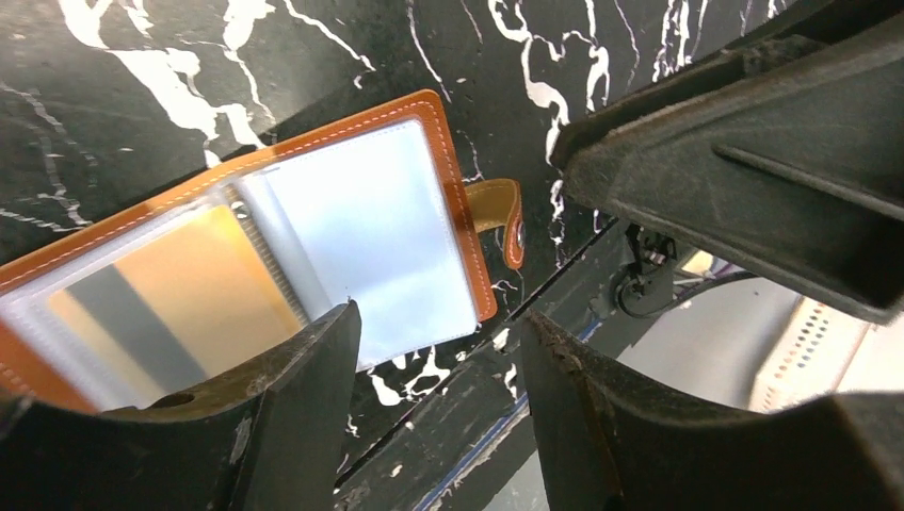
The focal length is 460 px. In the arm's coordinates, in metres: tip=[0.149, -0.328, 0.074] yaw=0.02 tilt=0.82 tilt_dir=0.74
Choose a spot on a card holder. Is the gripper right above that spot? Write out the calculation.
Card holder: at (337, 217)
Where the gripper would land: (380, 281)
Error right in the picture ≈ -0.012 m
Error up in the picture ≈ 0.025 m
Picture right, in the arm's axes = (cos(yaw), sin(yaw)) = (cos(0.02), sin(0.02)) = (1.000, 0.020)
Picture up, in the arm's axes = (-sin(yaw), cos(yaw)) = (-0.020, 1.000)
Move = error right * picture right + error up * picture up = -0.012 * (1.000, 0.020) + 0.025 * (-0.020, 1.000) = (-0.013, 0.025) m
Goal = tip + move = (0.149, -0.328) + (-0.013, 0.025) = (0.136, -0.303) m
Length of the move = sqrt((-0.013)^2 + 0.025^2) = 0.028 m
Lined up (within 0.02 m)? 0.028 >= 0.02, so no
